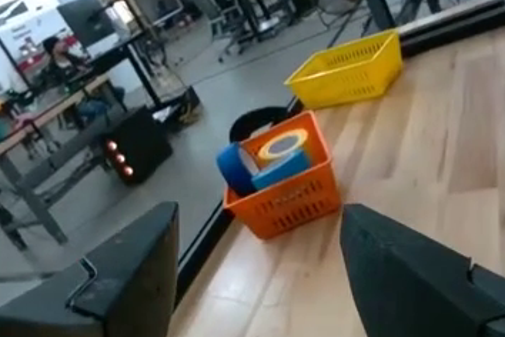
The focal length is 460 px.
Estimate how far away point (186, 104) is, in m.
3.746
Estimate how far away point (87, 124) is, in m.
3.559
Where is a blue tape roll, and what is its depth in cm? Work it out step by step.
Location: (291, 166)
Endpoints: (254, 186), (308, 156)
Size in the image = √((308 - 254)² + (186 - 156)²) = 62 px
Real size ≈ 5.9 cm
Distance from the camera = focal length × real size / size in the image = 460 × 5.9 / 62 = 43.8 cm
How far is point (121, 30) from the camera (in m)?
3.972
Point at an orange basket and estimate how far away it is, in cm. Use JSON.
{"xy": [296, 202], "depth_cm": 41.7}
